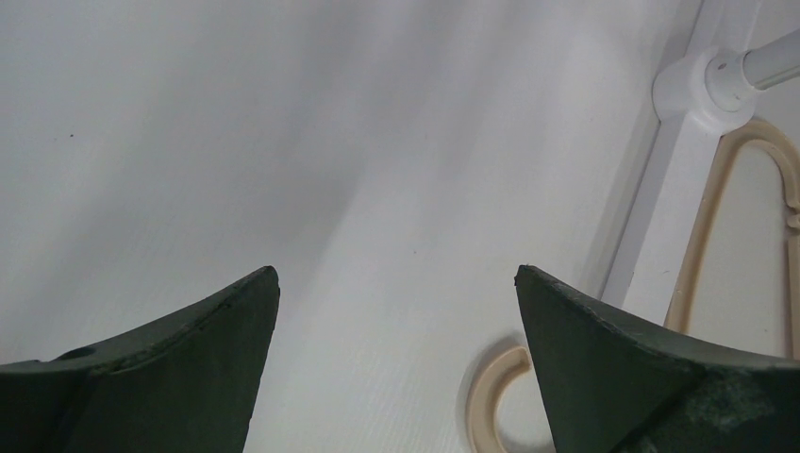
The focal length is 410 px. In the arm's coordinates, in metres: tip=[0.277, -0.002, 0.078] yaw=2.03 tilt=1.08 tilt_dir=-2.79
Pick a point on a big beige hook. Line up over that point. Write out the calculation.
Big beige hook: at (759, 134)
Where the gripper would land: (372, 286)
Error right in the picture ≈ 0.276 m
Error up in the picture ≈ 0.109 m
Picture right, in the arm's axes = (cos(yaw), sin(yaw)) = (cos(2.03), sin(2.03)) = (-0.443, 0.896)
Picture up, in the arm's axes = (-sin(yaw), cos(yaw)) = (-0.896, -0.443)
Move = error right × picture right + error up × picture up = 0.276 × (-0.443, 0.896) + 0.109 × (-0.896, -0.443) = (-0.220, 0.199) m
Target = tip + move = (0.277, -0.002) + (-0.220, 0.199) = (0.057, 0.197) m
Length of the move = √((-0.220)² + 0.199²) = 0.297 m
Lined up to begin with (within 0.02 m)? 0.297 ≥ 0.02, so no
